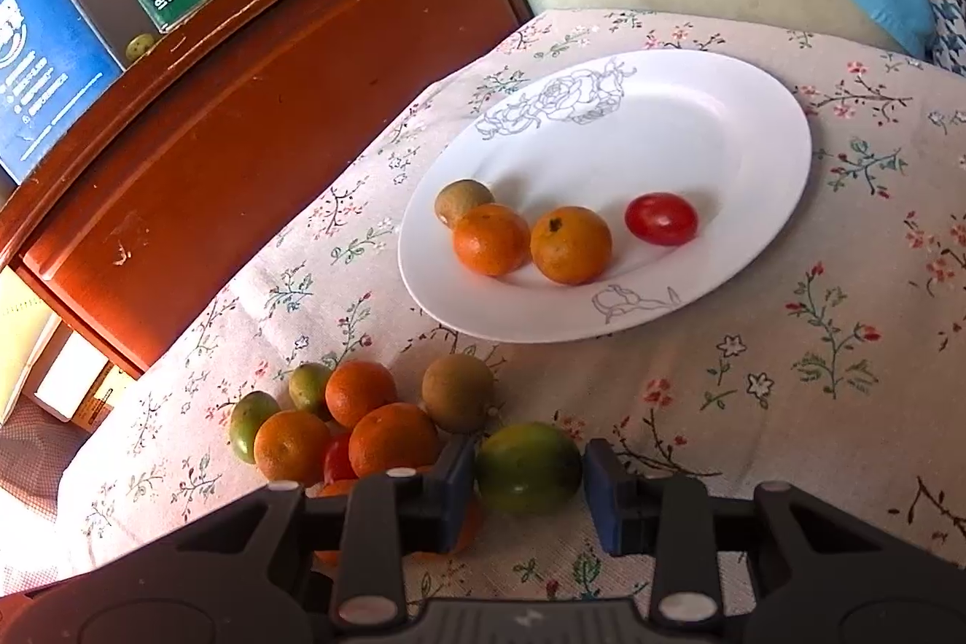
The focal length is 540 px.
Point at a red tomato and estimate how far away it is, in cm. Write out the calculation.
Position in the image: (662, 219)
Edges: (661, 192), (661, 245)
Size in pixels = 245 - 192 = 53 px
Actual size ~ 2.0 cm
Depth = focal length * actual size / size in pixels = 540 * 2.0 / 53 = 20.4 cm
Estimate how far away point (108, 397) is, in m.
0.446
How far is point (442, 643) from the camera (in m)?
0.051
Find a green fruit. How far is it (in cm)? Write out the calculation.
Position in the image: (528, 469)
Edges: (528, 423), (528, 513)
Size in pixels = 513 - 423 = 90 px
Actual size ~ 2.4 cm
Depth = focal length * actual size / size in pixels = 540 * 2.4 / 90 = 14.4 cm
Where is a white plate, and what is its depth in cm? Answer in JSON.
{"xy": [702, 126], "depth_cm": 24.2}
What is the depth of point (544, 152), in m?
0.283
